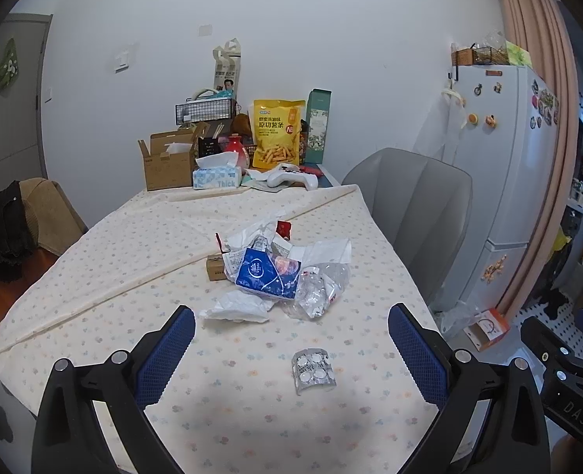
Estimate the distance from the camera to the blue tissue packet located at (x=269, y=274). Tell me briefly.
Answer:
I'd say 11.5 inches.
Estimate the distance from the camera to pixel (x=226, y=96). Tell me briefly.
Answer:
I'd say 34.5 inches.
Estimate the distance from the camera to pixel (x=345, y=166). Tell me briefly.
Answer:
I'd say 46.6 inches.
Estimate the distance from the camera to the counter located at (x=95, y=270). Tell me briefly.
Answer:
I'd say 12.7 inches.
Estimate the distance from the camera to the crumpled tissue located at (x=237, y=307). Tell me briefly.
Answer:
I'd say 10.0 inches.
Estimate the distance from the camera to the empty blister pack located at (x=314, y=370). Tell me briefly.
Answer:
I'd say 7.8 inches.
